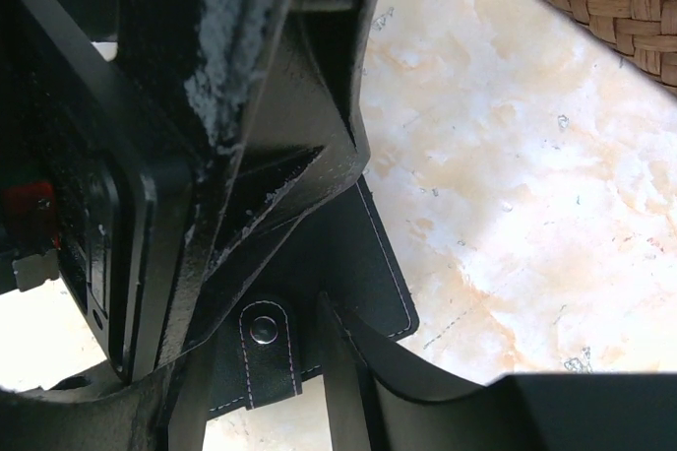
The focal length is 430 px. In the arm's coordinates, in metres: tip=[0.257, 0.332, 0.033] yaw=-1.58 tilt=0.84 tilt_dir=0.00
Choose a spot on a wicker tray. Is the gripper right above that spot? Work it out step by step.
Wicker tray: pixel (646, 29)
Going straight down, the gripper lands at: (269, 294)
Gap right in the image ≈ 0.123 m
Gap up in the image ≈ 0.090 m
Image right, in the arm's axes = (cos(yaw), sin(yaw)) = (cos(-1.58), sin(-1.58)) = (-0.009, -1.000)
Image up, in the arm's axes = (-sin(yaw), cos(yaw)) = (1.000, -0.009)
Move = gap right × image right + gap up × image up = 0.123 × (-0.009, -1.000) + 0.090 × (1.000, -0.009) = (0.089, -0.124) m
New position = tip + move = (0.257, 0.332) + (0.089, -0.124) = (0.346, 0.208) m
Distance to move = √(0.089² + (-0.124)²) = 0.153 m
Lined up (within 0.02 m)? 0.153 ≥ 0.02, so no
